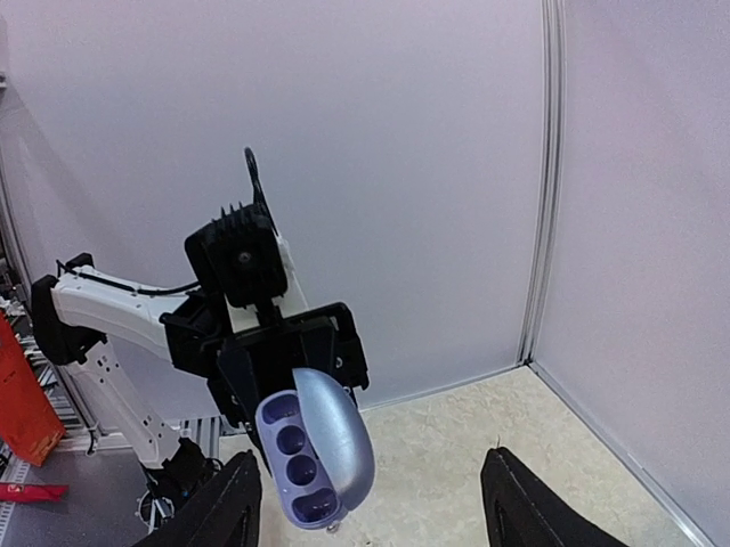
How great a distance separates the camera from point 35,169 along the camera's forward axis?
0.465 m

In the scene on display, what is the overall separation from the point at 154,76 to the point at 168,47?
5.0 cm

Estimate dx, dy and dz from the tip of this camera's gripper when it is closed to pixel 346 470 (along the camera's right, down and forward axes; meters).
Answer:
(-0.008, 0.016, 0.030)

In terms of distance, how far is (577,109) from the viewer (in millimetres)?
615

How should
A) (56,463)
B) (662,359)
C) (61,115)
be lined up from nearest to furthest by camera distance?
1. (61,115)
2. (662,359)
3. (56,463)

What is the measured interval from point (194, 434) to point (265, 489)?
0.215 meters

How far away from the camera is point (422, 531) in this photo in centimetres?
50.1

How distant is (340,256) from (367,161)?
172mm

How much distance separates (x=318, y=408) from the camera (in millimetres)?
136

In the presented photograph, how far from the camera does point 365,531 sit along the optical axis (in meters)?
0.508

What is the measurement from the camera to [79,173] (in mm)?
495

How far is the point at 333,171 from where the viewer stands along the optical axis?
2.023ft

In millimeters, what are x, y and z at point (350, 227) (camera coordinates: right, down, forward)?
(-27, -77, 663)

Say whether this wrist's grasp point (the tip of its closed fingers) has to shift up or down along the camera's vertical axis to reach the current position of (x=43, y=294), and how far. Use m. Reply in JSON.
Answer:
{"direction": "up", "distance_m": 0.027}

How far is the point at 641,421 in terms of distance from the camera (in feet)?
1.812

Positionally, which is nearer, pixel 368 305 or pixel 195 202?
pixel 195 202

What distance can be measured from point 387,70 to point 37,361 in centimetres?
120.4

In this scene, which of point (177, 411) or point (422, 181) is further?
point (177, 411)

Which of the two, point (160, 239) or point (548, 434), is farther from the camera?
point (548, 434)

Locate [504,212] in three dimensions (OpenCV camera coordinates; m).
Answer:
(0.275, -0.119, 0.737)

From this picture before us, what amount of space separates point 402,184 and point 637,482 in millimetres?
690

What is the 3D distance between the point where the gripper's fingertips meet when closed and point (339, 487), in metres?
0.036

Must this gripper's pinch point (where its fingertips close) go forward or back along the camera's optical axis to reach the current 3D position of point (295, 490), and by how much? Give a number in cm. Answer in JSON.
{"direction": "forward", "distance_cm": 4.2}

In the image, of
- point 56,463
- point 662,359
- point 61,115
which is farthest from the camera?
point 56,463

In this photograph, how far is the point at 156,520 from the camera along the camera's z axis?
50.0cm

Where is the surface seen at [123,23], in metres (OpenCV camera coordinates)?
(-0.369, -0.378, 0.426)

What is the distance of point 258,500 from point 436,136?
0.641 metres
